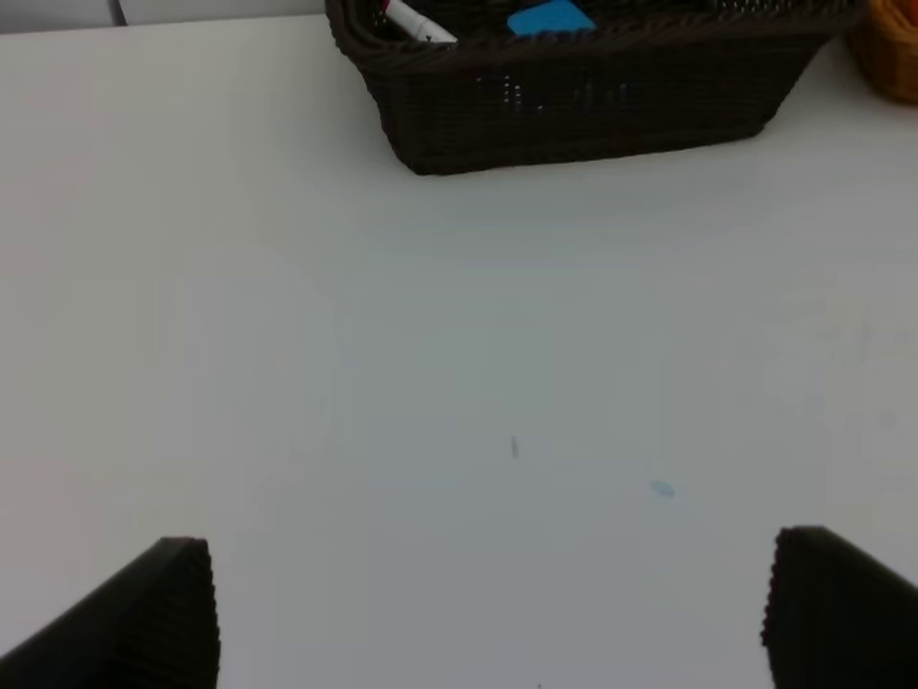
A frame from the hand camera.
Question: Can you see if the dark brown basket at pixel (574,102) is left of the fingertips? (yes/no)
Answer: No

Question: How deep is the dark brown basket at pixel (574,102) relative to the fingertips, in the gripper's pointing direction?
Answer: 38.8 centimeters

